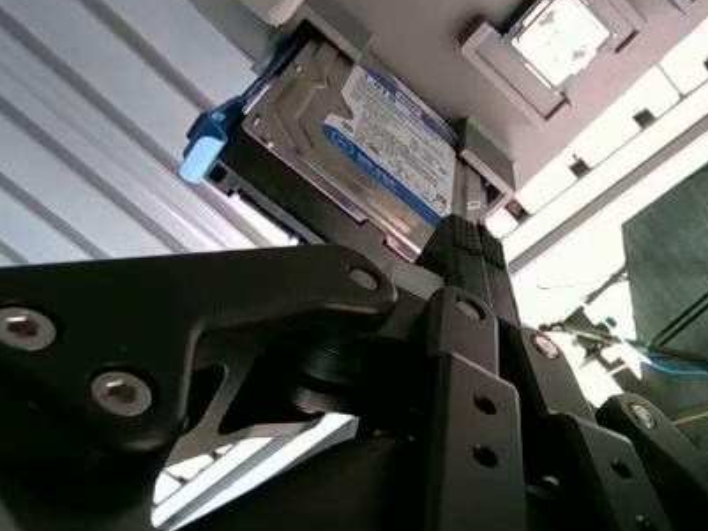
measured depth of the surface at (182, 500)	0.527 m
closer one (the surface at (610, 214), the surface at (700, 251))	the surface at (610, 214)
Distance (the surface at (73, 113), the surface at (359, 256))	0.314 m
